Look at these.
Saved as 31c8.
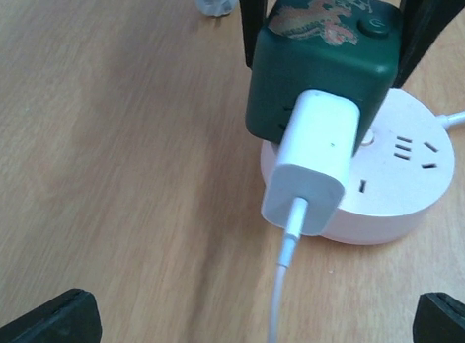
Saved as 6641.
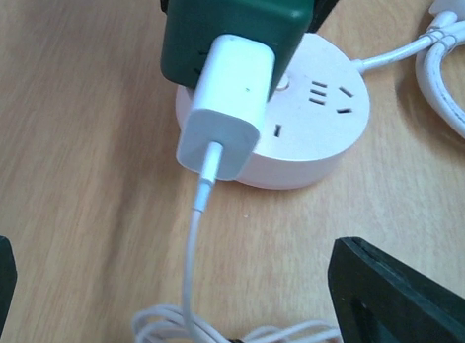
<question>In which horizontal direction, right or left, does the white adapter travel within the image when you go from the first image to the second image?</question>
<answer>Left</answer>
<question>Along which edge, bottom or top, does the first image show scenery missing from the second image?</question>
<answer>Top</answer>
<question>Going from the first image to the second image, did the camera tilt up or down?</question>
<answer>Down</answer>
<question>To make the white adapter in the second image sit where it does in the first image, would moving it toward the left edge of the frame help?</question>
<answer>No</answer>
